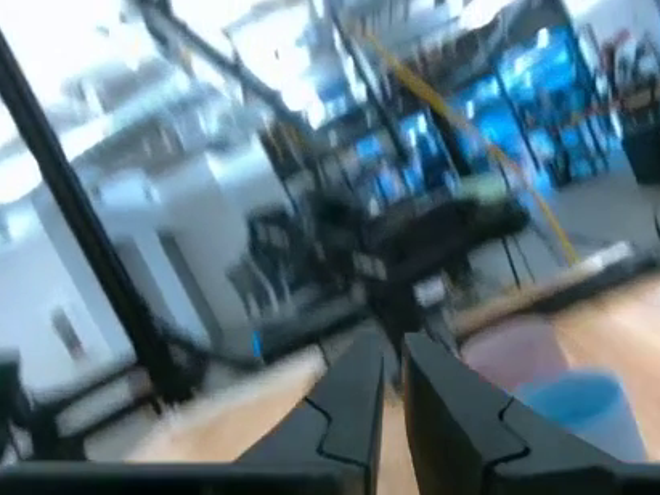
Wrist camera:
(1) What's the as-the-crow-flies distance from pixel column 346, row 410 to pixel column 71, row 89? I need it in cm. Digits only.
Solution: 491.7
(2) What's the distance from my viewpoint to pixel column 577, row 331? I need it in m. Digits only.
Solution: 0.659
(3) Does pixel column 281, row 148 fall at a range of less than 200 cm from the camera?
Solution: no
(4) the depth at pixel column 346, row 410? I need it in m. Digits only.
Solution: 0.070
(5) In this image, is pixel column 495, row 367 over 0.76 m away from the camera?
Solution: no
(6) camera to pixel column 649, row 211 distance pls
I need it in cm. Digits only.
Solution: 394.5
